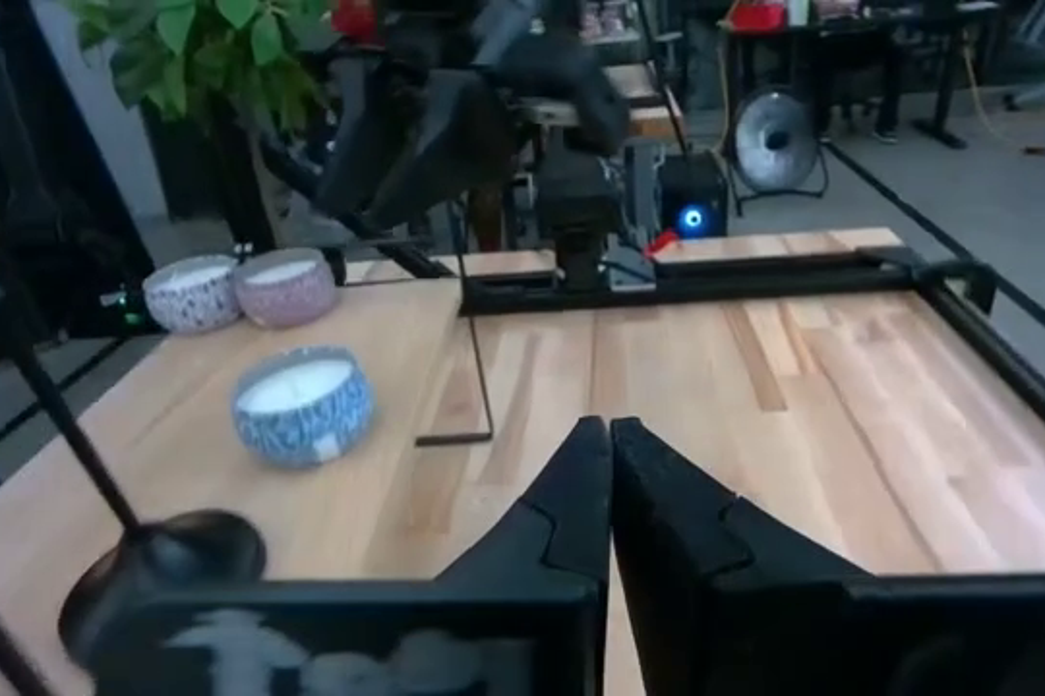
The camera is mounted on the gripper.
Find the true width of the blue-patterned candle cup near (x=302, y=399). Answer in mm. Digits only.
Answer:
60
